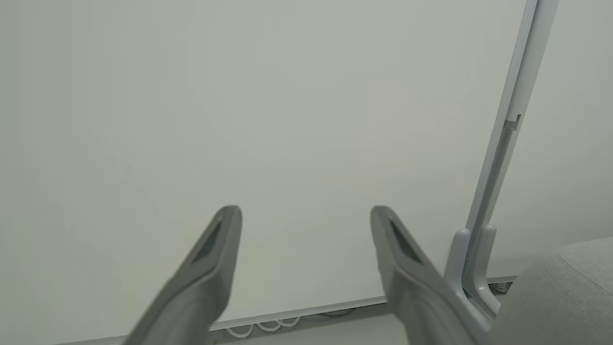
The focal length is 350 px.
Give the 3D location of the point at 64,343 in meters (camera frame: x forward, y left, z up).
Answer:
(0.607, 0.442, -0.313)

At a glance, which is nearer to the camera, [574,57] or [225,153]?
[225,153]

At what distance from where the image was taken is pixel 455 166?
0.71 meters

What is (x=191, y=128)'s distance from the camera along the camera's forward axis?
0.54 m

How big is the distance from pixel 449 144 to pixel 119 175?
0.60 metres

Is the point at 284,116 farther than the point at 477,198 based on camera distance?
No

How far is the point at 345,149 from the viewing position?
0.63 meters

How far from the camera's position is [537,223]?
0.86 m

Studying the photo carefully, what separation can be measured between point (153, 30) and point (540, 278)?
2.273 ft

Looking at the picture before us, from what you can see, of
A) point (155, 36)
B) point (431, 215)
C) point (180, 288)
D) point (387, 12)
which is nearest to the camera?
point (180, 288)

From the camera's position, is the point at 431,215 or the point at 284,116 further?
the point at 431,215

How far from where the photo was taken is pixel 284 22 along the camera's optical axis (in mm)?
530

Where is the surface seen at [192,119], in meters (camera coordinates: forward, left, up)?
(0.540, 0.176, 0.081)

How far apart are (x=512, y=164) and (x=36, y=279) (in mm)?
955

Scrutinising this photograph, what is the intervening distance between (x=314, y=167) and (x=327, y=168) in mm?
26

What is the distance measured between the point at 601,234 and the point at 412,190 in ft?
2.32

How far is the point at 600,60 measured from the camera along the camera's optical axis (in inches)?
28.46

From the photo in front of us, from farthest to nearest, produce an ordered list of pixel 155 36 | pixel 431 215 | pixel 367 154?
pixel 431 215, pixel 367 154, pixel 155 36

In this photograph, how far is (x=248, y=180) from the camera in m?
0.60

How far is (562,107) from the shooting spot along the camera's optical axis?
742 millimetres

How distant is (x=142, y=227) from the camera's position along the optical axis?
575mm

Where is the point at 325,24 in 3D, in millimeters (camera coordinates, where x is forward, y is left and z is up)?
(546, -29, 230)

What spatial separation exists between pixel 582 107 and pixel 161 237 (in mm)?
927
